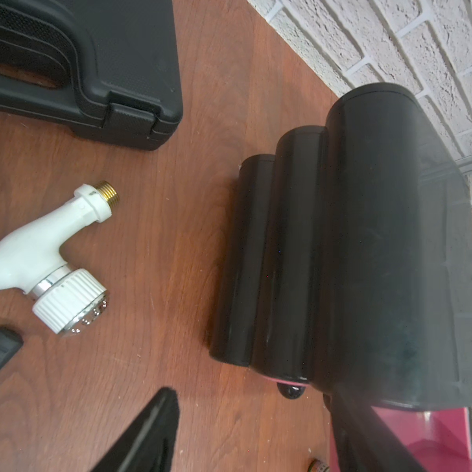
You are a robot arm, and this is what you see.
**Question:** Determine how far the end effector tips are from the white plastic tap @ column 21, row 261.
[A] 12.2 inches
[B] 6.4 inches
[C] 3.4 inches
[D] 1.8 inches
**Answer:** B

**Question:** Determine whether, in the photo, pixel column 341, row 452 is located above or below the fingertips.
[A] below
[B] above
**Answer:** A

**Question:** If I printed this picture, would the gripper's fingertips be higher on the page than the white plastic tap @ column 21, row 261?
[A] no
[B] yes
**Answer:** A

